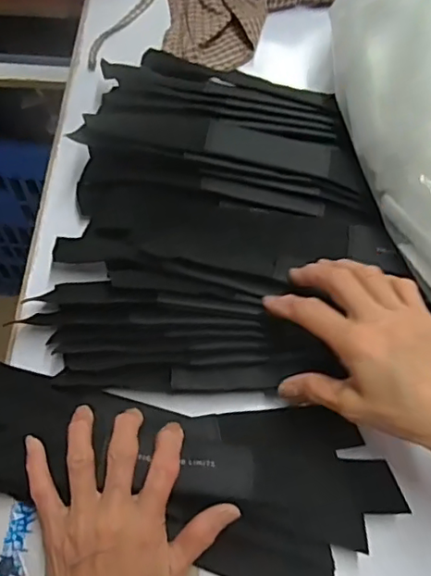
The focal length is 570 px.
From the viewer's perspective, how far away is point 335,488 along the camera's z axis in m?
0.387

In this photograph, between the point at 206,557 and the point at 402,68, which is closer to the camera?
the point at 206,557

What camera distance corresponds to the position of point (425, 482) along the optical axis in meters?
0.412

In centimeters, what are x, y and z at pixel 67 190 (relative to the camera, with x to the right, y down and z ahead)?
(-13.6, -8.9, 52.5)

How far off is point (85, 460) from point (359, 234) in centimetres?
27.4

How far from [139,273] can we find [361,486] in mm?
226

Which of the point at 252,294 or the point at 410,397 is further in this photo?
the point at 252,294

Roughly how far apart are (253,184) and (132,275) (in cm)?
13.0

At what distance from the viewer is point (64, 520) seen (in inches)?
14.27

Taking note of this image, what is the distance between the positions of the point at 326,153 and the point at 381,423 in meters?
0.240

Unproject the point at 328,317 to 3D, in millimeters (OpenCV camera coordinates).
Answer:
(73, 19, 367)

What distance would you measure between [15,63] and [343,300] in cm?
57.3

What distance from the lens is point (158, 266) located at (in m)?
0.441

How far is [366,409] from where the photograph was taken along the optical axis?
1.127 feet

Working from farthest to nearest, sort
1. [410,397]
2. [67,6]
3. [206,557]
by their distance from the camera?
[67,6] → [206,557] → [410,397]

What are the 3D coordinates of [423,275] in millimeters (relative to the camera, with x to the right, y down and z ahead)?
(158, -9, 434)

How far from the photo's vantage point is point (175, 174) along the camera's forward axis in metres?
0.481

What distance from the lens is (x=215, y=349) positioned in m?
0.429

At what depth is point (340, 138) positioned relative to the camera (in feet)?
1.622

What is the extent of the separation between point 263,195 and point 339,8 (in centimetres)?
18.6

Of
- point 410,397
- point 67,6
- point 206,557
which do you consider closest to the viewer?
point 410,397

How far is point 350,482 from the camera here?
0.390 m

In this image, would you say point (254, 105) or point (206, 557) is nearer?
point (206, 557)
